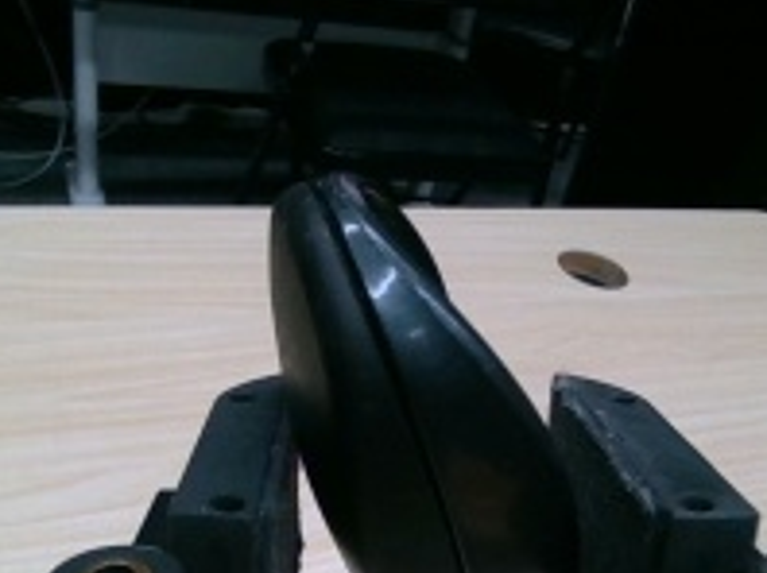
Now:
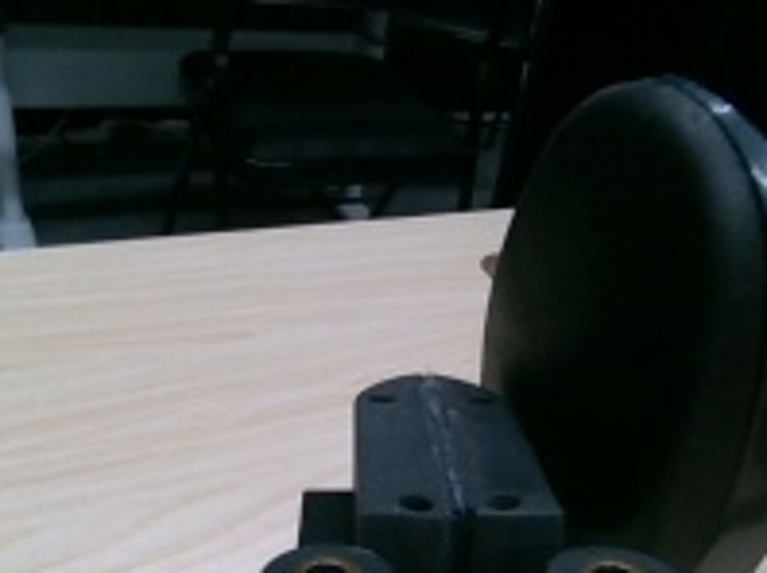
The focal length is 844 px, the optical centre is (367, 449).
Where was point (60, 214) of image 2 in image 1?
[133, 191]
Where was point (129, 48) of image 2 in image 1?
[216, 32]
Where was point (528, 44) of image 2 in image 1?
[613, 55]
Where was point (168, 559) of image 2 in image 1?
hidden
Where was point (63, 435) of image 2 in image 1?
[138, 385]
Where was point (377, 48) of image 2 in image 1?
[460, 48]
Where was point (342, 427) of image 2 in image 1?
hidden
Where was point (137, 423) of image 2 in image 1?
[210, 381]
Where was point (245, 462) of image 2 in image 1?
hidden
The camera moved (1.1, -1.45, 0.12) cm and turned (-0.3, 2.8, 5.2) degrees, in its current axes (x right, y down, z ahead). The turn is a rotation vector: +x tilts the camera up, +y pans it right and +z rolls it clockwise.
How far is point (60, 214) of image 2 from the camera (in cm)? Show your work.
Same point in image 1: (133, 191)
Lens distortion: small
Corrected for the turn = (133, 191) rotated by (0.3, -2.8, -5.2) degrees = (64, 207)
Disparity in y = 207 - 214 = -7 px, too small to triangulate
Depth ≈ 177.6 cm
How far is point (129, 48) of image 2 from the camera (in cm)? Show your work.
Same point in image 1: (216, 32)
Lens distortion: small
Corrected for the turn = (216, 32) rotated by (0.3, -2.8, -5.2) degrees = (135, 39)
Disparity in y = 39 - 48 = -9 px, too small to triangulate
Depth ≈ 163.4 cm
